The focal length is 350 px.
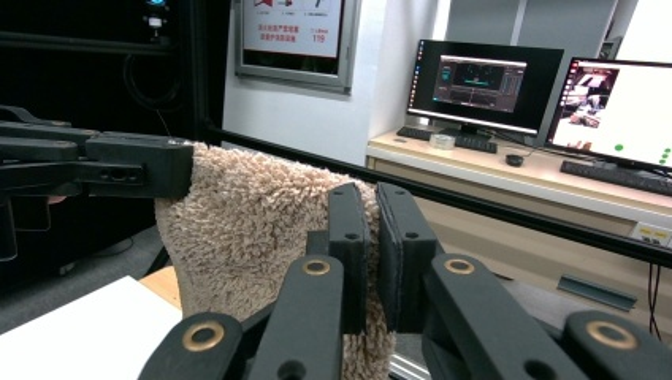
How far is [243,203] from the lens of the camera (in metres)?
0.140

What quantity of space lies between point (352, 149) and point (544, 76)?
0.838 metres

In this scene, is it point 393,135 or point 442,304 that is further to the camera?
point 393,135

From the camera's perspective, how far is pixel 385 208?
3.66 inches

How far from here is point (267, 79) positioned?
5.222 feet

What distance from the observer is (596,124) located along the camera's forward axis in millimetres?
1319

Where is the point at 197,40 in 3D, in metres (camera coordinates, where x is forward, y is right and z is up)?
(1.370, -0.552, 0.598)

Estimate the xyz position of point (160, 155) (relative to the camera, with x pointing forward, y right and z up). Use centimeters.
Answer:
(14.1, -7.2, 1.4)

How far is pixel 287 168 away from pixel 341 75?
1333 millimetres

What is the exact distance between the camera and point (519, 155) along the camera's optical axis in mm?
1308

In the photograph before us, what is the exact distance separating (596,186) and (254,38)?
4.839 ft

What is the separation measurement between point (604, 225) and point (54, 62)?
6.186 ft

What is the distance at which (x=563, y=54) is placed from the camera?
1347mm

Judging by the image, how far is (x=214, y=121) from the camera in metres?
1.571

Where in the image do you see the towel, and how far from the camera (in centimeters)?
[246, 230], 13.7 centimeters

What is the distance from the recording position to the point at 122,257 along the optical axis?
5.694ft

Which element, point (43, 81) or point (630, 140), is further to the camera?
point (630, 140)

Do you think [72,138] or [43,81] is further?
[43,81]
